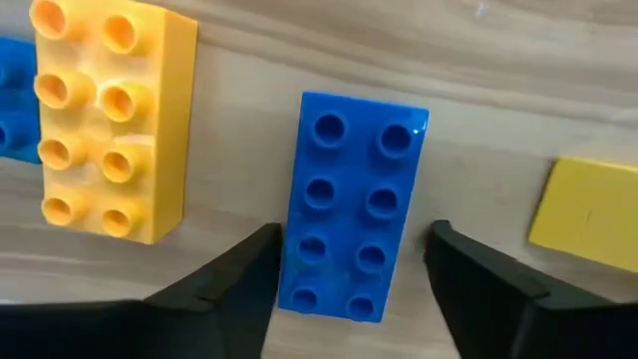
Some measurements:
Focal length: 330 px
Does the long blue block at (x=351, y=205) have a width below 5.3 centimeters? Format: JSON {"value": true}
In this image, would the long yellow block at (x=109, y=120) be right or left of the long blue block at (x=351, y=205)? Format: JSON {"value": "left"}
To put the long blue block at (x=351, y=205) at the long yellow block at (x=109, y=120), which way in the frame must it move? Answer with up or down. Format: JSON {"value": "up"}
